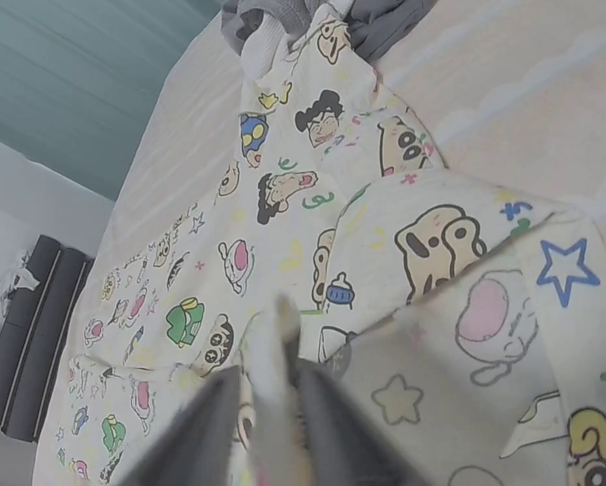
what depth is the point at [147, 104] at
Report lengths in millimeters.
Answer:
approximately 1603mm
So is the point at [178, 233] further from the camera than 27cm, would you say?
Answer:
yes
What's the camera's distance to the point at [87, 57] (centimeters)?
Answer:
approximately 131.1cm
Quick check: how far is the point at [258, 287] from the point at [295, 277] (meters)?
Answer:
approximately 0.034m
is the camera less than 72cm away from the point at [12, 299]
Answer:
no
